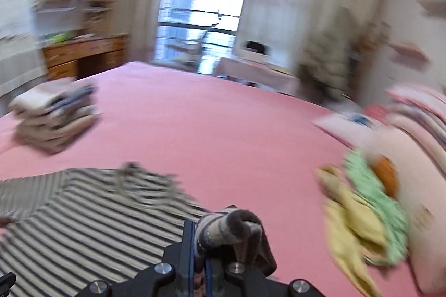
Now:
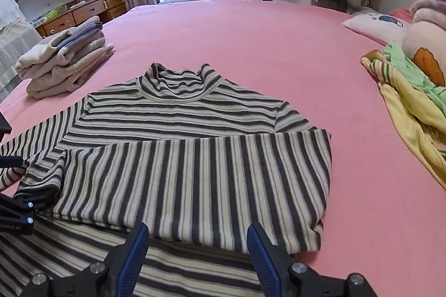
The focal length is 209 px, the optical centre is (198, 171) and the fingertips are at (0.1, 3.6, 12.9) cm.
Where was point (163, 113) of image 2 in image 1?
[125, 213]
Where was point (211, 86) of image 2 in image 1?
[168, 198]
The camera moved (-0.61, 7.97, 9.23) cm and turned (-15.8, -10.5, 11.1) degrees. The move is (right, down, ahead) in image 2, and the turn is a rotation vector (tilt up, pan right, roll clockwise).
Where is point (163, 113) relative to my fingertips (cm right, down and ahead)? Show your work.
Same point in image 1: (125, 213)
Lens distortion: too large to triangulate
Depth by eye ≈ 30.9 cm
Right of the camera ≈ -5.4 cm
Down from the camera ≈ -8.9 cm
Offset = (right, down, depth) − fingertips = (-5.4, -8.9, 30.9) − (0.1, 3.6, 12.9) = (-5.5, -12.5, 18.0) cm
Would closing now pinch that exact spot? no
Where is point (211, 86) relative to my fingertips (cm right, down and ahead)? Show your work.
Same point in image 1: (168, 198)
Lens distortion: too large to triangulate
Depth by eye ≈ 32.2 cm
Right of the camera ≈ 2.2 cm
Down from the camera ≈ -13.9 cm
Offset = (right, down, depth) − fingertips = (2.2, -13.9, 32.2) − (0.1, 3.6, 12.9) = (2.1, -17.5, 19.3) cm
Would closing now pinch that exact spot? no
